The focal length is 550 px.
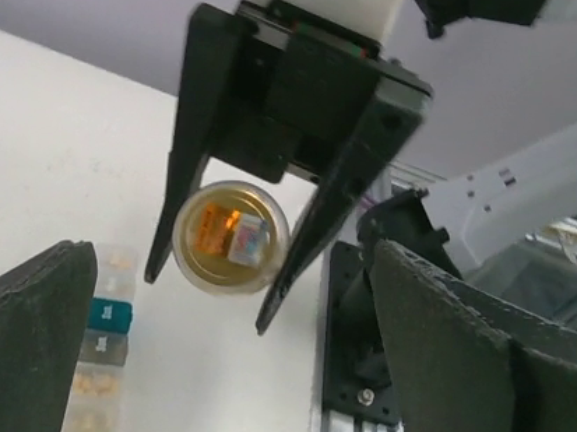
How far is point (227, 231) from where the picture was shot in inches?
7.90

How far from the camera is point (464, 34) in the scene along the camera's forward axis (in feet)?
2.185

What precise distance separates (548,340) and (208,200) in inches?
5.37

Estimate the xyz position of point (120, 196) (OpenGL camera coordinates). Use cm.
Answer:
(-17.0, 2.0, -54.3)

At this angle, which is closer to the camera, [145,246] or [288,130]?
[288,130]

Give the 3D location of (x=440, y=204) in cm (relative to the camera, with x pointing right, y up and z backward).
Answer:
(12.1, 1.0, -45.4)

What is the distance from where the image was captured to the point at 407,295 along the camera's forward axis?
0.119 meters

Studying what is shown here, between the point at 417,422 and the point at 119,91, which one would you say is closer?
the point at 417,422

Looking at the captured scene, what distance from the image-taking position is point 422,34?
0.669 m

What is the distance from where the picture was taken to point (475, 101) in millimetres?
724

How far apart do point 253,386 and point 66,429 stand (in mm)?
154

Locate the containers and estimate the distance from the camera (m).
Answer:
(101, 369), 0.394 m

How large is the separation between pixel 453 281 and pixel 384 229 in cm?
35.0

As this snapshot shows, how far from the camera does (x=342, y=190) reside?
9.17 inches

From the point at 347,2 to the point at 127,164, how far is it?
1.373 ft

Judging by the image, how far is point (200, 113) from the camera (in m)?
0.226

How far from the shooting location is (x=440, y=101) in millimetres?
728

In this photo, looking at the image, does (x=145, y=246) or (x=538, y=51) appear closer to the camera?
(x=145, y=246)
